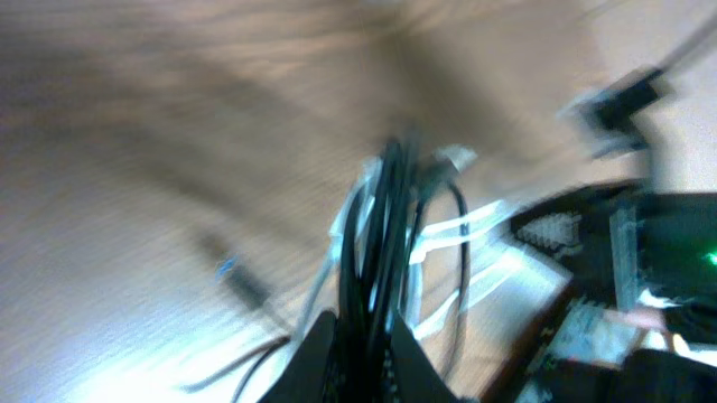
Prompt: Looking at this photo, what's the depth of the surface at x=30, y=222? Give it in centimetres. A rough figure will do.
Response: About 20 cm

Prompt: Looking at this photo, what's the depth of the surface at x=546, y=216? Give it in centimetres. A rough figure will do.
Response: About 26 cm

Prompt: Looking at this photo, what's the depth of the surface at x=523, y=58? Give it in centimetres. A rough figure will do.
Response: About 53 cm

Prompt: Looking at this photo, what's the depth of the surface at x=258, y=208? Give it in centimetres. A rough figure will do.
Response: About 27 cm

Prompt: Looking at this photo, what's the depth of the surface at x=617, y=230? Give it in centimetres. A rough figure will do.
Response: About 22 cm

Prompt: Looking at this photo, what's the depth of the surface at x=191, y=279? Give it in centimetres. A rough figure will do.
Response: About 24 cm

